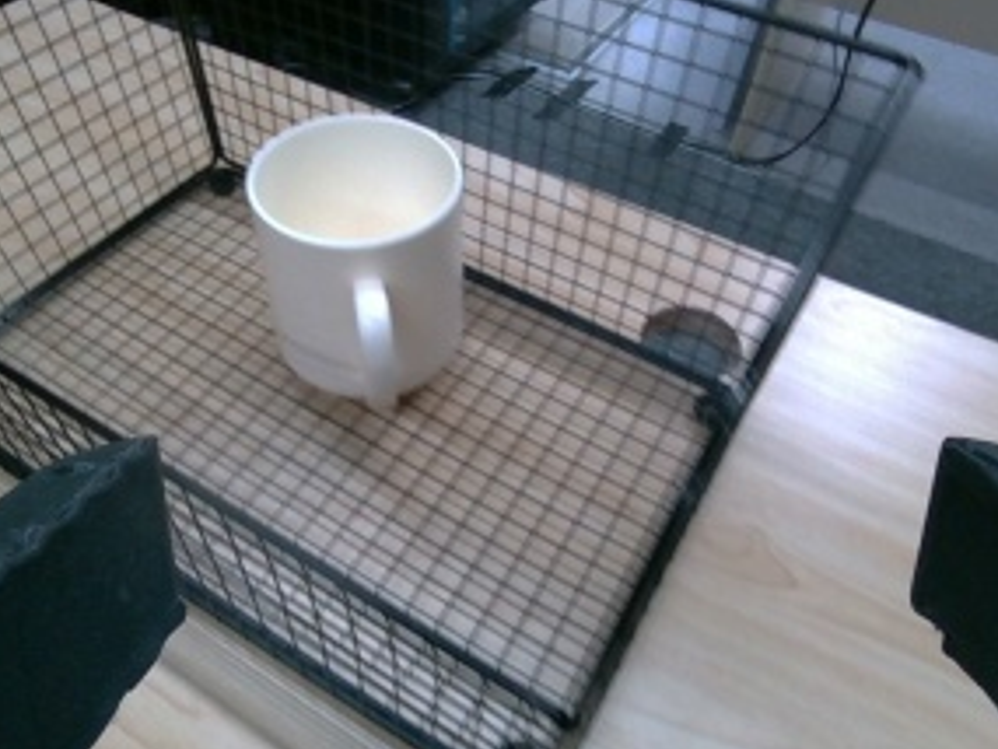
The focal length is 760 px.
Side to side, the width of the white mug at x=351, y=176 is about 7.5 cm.
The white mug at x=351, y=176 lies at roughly 33.0 cm from the camera.
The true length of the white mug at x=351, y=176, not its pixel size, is 11.6 cm.
